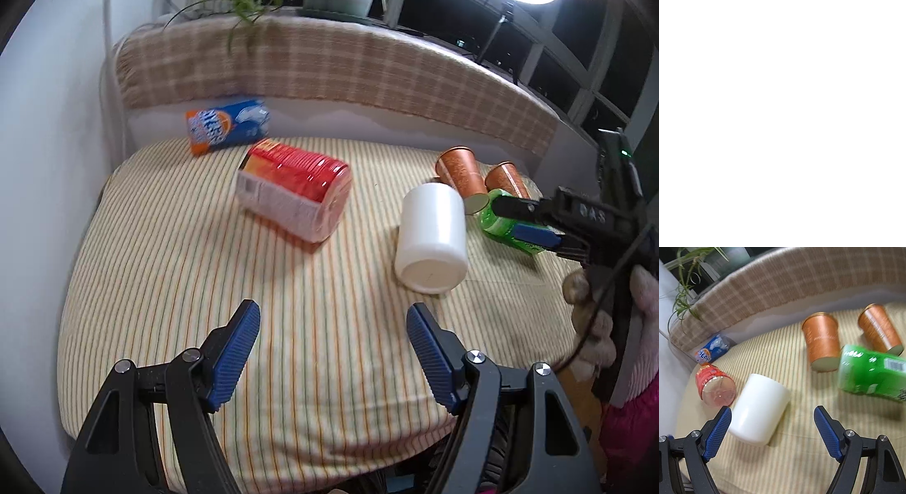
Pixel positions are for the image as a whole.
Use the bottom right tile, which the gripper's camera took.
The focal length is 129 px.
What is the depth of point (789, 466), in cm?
15.4
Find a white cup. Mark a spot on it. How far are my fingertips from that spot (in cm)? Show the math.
Where the fingertips would meet: pixel (774, 408), depth ≈ 12.9 cm
White cup: pixel (758, 410), depth ≈ 16.0 cm
Ahead = object depth − fingertip depth = 16.0 − 12.9 = 3.1 cm
Right of the fingertips ≈ -2.0 cm
Down from the fingertips ≈ 1.1 cm
Total distance = √(ahead² + right² + down²) = √(3.1² + (-2.0)² + 1.1²) = 3.8 cm
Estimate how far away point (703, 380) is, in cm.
22.8
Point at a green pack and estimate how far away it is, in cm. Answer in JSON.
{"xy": [878, 374], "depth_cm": 11.4}
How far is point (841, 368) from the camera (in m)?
0.14
